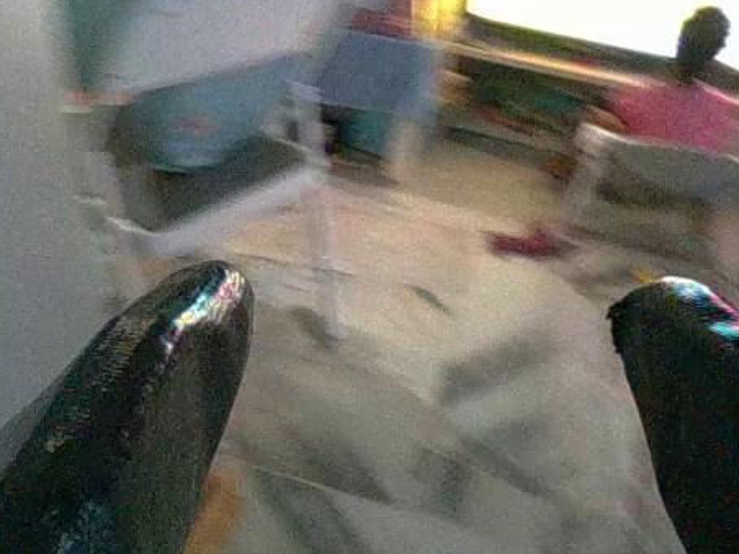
**Okay, the spot at pixel (671, 301) versus the spot at pixel (278, 33): which one's closer to the camera?**
the spot at pixel (671, 301)

**Does the pale blue high chair at (232, 46) lie beyond 200 cm of the camera? Reply YES or NO.**
NO

**Estimate how far from the lens the spot at pixel (231, 200) is. I need it in cm.**
94.2 cm

**I want to know how far the pale blue high chair at (232, 46) is from the spot at pixel (208, 435). I need it in cm.**
84.8 cm

**Taking depth into account, what's the distance between the spot at pixel (231, 200) and the spot at pixel (671, 301)? I need it in cm.**
89.2 cm

